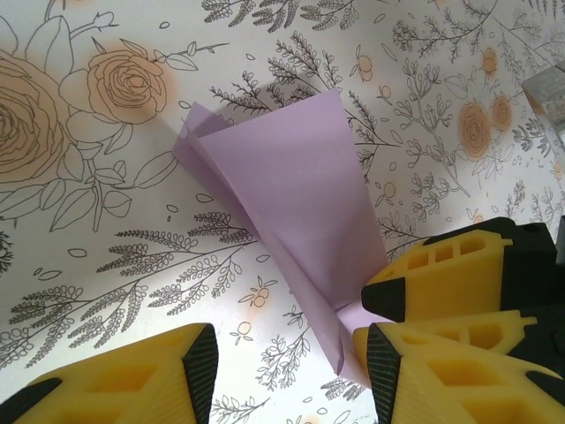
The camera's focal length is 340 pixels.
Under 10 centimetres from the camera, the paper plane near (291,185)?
no
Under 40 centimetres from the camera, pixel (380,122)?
yes
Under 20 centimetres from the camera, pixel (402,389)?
yes
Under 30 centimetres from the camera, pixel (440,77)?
yes
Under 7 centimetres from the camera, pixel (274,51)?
no
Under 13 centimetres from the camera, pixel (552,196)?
no
